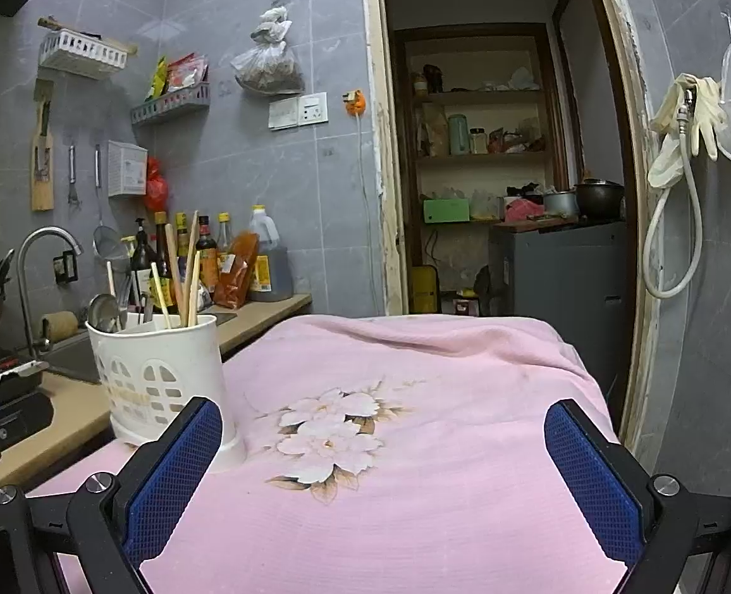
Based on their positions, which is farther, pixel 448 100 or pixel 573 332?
pixel 448 100

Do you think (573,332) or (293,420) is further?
(573,332)

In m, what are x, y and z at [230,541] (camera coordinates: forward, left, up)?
(0.210, 0.091, -0.162)

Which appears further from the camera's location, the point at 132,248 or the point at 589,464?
the point at 132,248

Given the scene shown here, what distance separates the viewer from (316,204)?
3.328 feet

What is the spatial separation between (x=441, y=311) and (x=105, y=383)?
1923 mm

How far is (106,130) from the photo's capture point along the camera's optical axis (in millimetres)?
886

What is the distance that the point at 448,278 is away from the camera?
2.219 m

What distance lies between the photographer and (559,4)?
143.2cm

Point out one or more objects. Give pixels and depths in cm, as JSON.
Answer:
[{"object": "caddy", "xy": [161, 372], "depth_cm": 28.2}, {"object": "cloth", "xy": [414, 498], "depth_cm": 25.2}]

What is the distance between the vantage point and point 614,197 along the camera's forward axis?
3.876 feet

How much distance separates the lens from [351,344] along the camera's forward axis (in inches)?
23.19

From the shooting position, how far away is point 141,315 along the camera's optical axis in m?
0.372

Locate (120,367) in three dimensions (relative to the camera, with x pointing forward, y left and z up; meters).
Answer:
(0.296, 0.221, -0.064)

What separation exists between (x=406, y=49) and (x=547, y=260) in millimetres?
1656

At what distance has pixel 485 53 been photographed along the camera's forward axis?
1.965 metres

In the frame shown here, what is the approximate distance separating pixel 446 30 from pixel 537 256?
1584 millimetres

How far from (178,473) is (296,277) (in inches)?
39.48
